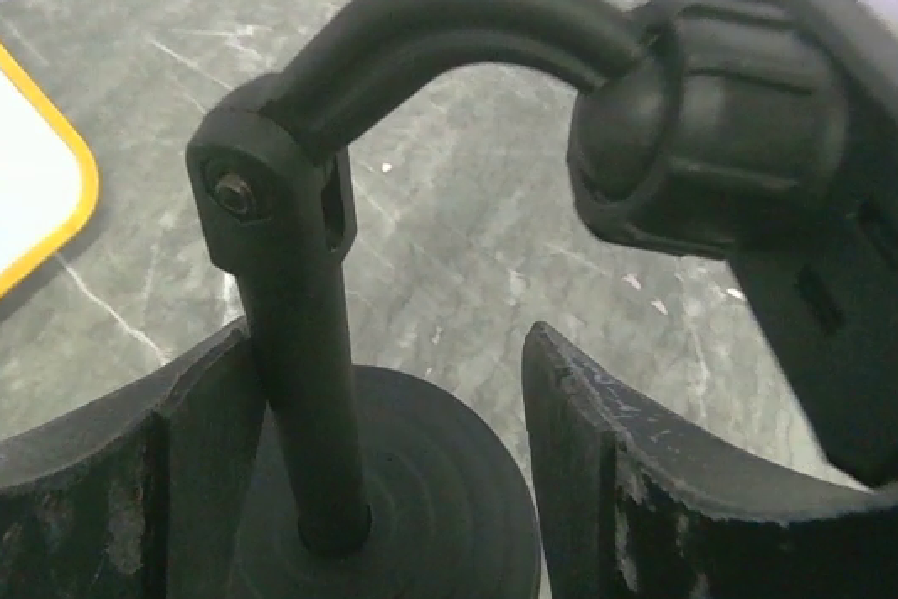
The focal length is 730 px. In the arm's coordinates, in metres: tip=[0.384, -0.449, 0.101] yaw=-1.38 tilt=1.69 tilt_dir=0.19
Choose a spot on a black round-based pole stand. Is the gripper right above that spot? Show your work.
Black round-based pole stand: pixel (433, 591)
Where the gripper would land: (401, 502)
Gap right in the picture ≈ 0.008 m
Gap up in the picture ≈ -0.023 m
Picture right, in the arm's axes = (cos(yaw), sin(yaw)) = (cos(-1.38), sin(-1.38)) = (0.190, -0.982)
Picture up, in the arm's axes = (-sin(yaw), cos(yaw)) = (0.982, 0.190)
Move = gap right × picture right + gap up × picture up = 0.008 × (0.190, -0.982) + (-0.023) × (0.982, 0.190) = (-0.021, -0.012) m
New position = tip + move = (0.384, -0.449) + (-0.021, -0.012) = (0.363, -0.461) m
Length of the move = √((-0.021)² + (-0.012)²) = 0.024 m
Lined up (within 0.02 m)? 0.024 ≥ 0.02, so no
